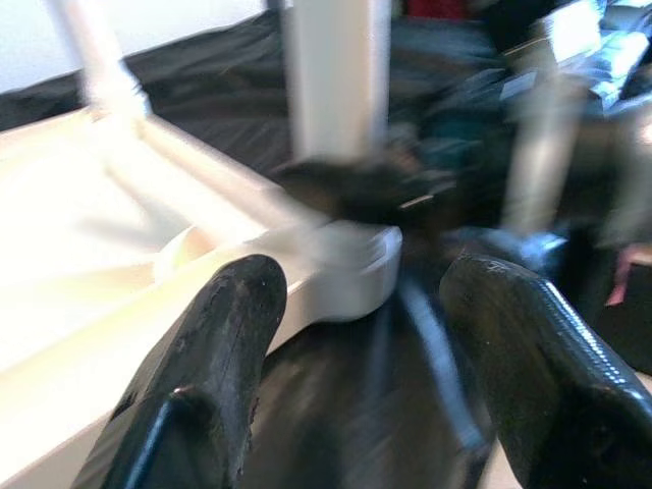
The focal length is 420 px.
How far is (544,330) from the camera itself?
65 millimetres

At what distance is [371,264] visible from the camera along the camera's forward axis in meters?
0.21

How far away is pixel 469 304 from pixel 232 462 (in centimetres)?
5.6

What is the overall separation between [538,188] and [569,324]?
85mm

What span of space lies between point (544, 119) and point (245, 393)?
0.398 feet

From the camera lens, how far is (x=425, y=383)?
191 mm

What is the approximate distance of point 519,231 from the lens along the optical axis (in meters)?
0.15

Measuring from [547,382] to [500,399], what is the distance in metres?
0.02

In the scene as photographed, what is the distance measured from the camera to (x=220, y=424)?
2.44 inches

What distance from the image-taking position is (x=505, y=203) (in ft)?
0.48

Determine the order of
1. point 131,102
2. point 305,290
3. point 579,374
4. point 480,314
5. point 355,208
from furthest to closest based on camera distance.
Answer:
point 131,102
point 305,290
point 355,208
point 480,314
point 579,374

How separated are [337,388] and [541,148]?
133 millimetres

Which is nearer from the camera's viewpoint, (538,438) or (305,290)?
(538,438)

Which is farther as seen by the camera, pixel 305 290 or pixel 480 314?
pixel 305 290

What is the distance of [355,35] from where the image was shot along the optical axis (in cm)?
15.2

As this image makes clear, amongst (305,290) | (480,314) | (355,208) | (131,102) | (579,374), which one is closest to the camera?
(579,374)

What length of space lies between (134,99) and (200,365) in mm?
414

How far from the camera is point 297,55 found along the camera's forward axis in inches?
6.40

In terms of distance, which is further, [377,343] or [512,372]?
[377,343]

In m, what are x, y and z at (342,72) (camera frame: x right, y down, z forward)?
(0.004, -0.067, 0.158)

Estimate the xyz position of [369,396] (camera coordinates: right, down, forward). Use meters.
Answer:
(0.017, 0.069, 0.188)

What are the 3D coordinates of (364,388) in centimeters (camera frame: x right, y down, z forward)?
(1.5, 6.6, 19.2)

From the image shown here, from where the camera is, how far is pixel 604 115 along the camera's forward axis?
0.13 meters
